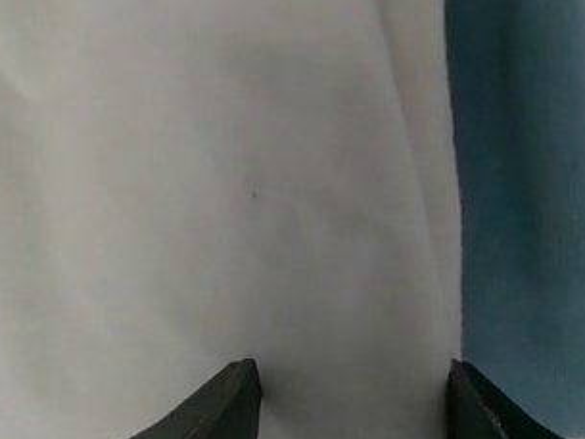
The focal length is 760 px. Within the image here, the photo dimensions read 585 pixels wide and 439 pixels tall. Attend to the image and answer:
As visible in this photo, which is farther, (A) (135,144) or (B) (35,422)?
(B) (35,422)

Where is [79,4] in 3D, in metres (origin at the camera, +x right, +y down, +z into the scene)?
(-0.038, -0.039, 0.144)

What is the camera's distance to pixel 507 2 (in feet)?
0.453

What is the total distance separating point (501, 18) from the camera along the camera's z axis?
0.456 ft

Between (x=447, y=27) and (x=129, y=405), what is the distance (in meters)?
0.102

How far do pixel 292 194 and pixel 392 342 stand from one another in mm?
31

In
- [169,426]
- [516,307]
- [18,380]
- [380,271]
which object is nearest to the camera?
[169,426]

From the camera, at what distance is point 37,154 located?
16.0 cm

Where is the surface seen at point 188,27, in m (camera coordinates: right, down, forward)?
(-0.017, -0.032, 0.133)

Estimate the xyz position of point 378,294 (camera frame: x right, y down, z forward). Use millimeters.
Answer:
(15, 13, 129)

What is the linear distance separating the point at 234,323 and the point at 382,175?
42 millimetres

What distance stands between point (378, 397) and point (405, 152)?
0.045m

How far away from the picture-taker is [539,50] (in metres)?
0.139

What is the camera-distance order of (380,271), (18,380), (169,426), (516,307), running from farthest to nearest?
1. (18,380)
2. (516,307)
3. (380,271)
4. (169,426)

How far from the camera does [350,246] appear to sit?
0.129 metres

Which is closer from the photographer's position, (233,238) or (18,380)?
(233,238)

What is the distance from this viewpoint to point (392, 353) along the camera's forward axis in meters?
0.131

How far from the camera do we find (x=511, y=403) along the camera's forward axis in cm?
11.1

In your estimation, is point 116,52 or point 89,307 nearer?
point 116,52

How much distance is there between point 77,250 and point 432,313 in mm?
77

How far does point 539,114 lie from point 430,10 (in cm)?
3.6

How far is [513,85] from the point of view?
142 mm

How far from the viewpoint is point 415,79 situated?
0.122 m
